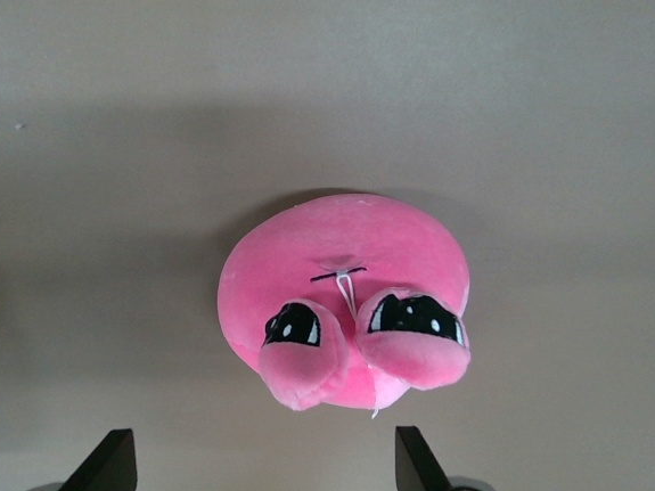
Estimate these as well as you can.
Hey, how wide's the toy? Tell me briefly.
Probably around 6.8 inches.

